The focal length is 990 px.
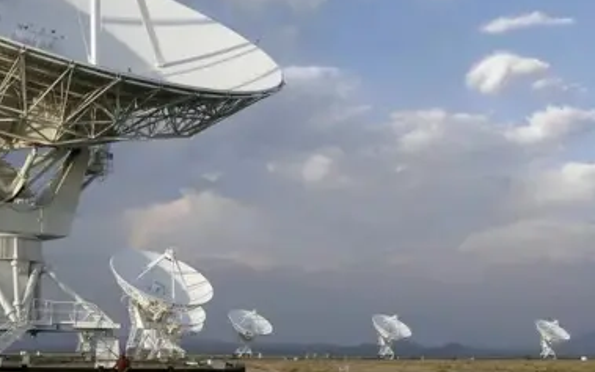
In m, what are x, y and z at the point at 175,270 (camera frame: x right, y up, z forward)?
(-6.49, -4.49, 52.49)

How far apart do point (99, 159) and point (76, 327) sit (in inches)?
231

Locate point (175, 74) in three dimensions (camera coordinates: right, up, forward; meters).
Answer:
(-3.90, 3.55, 31.33)

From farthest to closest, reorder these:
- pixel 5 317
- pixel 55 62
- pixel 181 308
1. pixel 181 308
2. pixel 5 317
3. pixel 55 62

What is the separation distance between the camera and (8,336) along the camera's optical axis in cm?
3267

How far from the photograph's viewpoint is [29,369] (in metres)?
25.5

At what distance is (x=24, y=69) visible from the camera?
27378 mm

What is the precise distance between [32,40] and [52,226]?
6788mm

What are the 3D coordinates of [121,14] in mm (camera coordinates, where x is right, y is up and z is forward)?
(-5953, 5794, 33212)

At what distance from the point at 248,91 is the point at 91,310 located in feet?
33.3

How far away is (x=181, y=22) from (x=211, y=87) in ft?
14.2

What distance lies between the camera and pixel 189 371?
2605 centimetres

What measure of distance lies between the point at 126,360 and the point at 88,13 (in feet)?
42.6

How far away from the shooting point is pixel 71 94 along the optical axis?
29.0 meters

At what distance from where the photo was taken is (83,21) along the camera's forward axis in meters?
32.7

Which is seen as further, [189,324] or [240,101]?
[189,324]

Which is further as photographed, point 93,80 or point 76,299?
point 76,299

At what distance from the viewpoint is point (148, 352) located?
53.4 meters

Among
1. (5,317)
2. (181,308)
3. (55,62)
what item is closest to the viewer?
(55,62)

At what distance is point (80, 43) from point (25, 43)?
2.40 metres

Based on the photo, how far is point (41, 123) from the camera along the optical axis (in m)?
30.4

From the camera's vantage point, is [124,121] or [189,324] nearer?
[124,121]

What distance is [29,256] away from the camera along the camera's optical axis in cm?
3358
